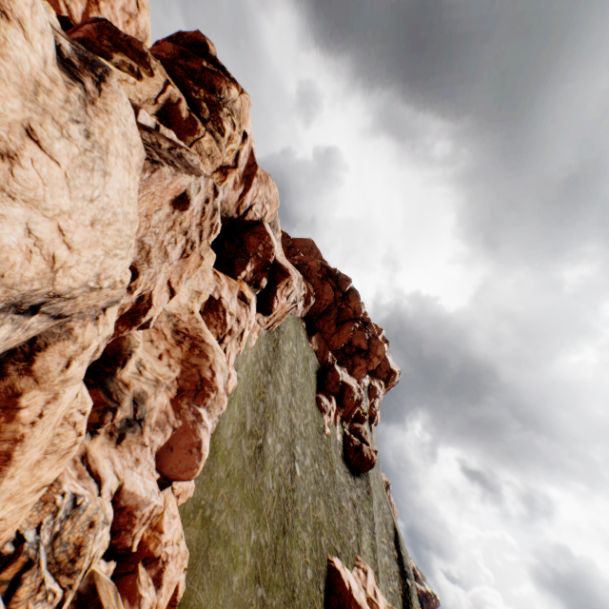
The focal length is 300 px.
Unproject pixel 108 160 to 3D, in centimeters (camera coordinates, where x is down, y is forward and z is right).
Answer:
(-148, 313, -201)

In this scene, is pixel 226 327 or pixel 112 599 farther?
pixel 226 327

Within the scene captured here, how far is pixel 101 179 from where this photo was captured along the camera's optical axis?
3.08 m

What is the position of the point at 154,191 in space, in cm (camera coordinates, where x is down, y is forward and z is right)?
(-271, 731, -360)

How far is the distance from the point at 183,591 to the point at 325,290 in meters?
39.9

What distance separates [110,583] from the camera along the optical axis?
9312 millimetres

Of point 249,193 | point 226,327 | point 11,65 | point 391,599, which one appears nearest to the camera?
point 11,65

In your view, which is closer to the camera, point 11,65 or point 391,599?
point 11,65

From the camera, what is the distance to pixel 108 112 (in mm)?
3107

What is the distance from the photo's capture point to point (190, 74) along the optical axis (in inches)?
512

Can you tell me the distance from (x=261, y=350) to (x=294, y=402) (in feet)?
33.4

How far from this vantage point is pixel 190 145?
13.7 m

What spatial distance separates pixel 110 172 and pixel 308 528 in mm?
36760

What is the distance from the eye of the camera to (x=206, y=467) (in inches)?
715

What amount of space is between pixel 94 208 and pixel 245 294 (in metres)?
20.0

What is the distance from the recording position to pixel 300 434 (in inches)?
1398

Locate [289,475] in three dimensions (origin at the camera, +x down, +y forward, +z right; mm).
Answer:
(16942, 30203, -1463)

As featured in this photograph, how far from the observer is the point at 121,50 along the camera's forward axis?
10414 millimetres

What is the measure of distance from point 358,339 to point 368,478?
25059 millimetres

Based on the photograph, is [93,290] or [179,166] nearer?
[93,290]

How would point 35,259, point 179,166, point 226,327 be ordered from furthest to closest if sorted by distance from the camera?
point 226,327 > point 179,166 > point 35,259

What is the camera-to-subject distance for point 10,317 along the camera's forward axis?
279 cm

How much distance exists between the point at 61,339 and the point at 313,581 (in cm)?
3511
